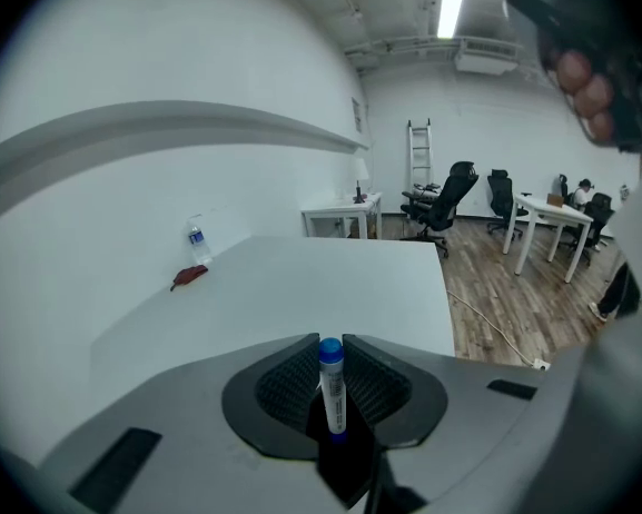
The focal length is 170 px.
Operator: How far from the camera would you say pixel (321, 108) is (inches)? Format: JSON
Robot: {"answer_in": 46.6}
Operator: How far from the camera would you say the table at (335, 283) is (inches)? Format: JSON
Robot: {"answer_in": 17.4}
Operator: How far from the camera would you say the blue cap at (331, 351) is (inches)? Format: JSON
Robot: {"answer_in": 3.7}
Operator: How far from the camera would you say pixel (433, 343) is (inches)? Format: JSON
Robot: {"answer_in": 9.4}
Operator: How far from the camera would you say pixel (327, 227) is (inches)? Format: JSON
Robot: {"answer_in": 69.5}
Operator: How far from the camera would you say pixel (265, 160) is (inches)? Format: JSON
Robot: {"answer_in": 37.3}
